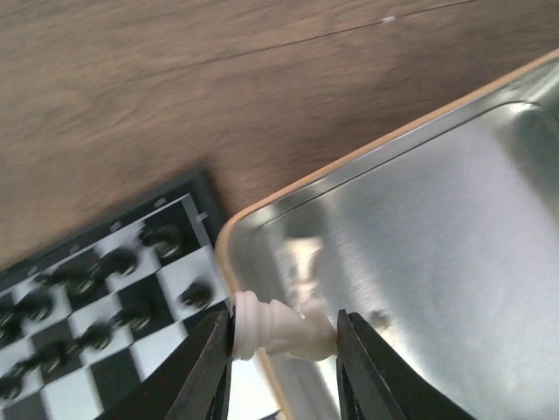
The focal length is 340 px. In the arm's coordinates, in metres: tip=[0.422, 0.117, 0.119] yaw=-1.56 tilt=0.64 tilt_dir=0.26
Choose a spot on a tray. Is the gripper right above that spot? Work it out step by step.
Tray: pixel (425, 232)
Going straight down, the gripper lands at: (284, 332)
Gap right in the picture ≈ 0.061 m
Gap up in the picture ≈ 0.037 m
Picture right, in the arm's axes = (cos(yaw), sin(yaw)) = (cos(-1.56), sin(-1.56)) = (0.011, -1.000)
Picture up, in the arm's axes = (-sin(yaw), cos(yaw)) = (1.000, 0.011)
Move = gap right × picture right + gap up × picture up = 0.061 × (0.011, -1.000) + 0.037 × (1.000, 0.011) = (0.038, -0.061) m
New position = tip + move = (0.422, 0.117) + (0.038, -0.061) = (0.460, 0.056) m
Length of the move = √(0.038² + (-0.061)²) = 0.072 m
Lined up (within 0.02 m)? 0.072 ≥ 0.02, so no
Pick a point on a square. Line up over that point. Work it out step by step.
Square: pixel (115, 375)
Going straight down, the gripper lands at: (284, 332)
Gap right in the picture ≈ -0.113 m
Gap up in the picture ≈ -0.043 m
Picture right, in the arm's axes = (cos(yaw), sin(yaw)) = (cos(-1.56), sin(-1.56)) = (0.011, -1.000)
Picture up, in the arm's axes = (-sin(yaw), cos(yaw)) = (1.000, 0.011)
Move = gap right × picture right + gap up × picture up = -0.113 × (0.011, -1.000) + (-0.043) × (1.000, 0.011) = (-0.044, 0.113) m
New position = tip + move = (0.422, 0.117) + (-0.044, 0.113) = (0.378, 0.230) m
Length of the move = √((-0.044)² + 0.113²) = 0.121 m
Already lined up (within 0.02 m)? 0.121 ≥ 0.02, so no
